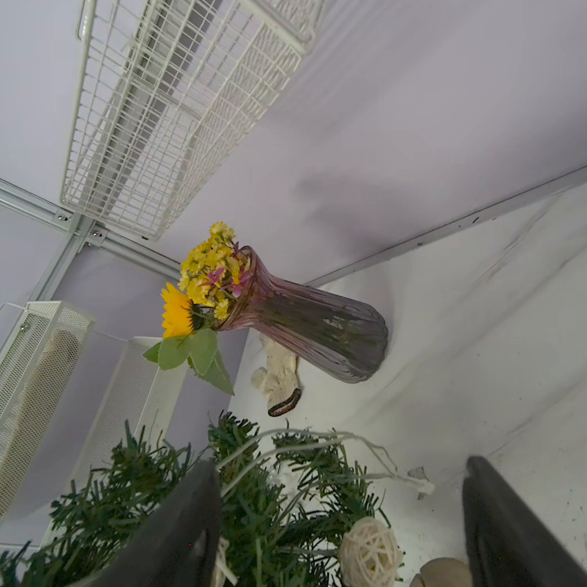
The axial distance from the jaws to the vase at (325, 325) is 320 mm.
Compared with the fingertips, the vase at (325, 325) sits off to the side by 16 mm left.
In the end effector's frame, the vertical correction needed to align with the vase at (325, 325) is 183 mm down.
